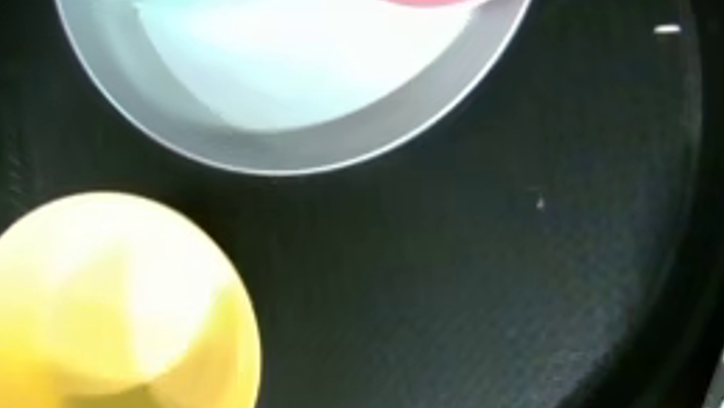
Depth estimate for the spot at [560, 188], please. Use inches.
Estimated at 14.1in.
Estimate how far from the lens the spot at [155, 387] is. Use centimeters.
It's 37.1cm away.
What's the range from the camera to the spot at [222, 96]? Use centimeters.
It's roughly 36.8cm from the lens.
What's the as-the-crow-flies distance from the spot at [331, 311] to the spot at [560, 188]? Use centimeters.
That's roughly 9.8cm.
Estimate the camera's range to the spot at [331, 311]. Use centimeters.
The camera is 36.8cm from the spot at [331, 311].
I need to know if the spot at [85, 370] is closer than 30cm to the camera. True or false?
false
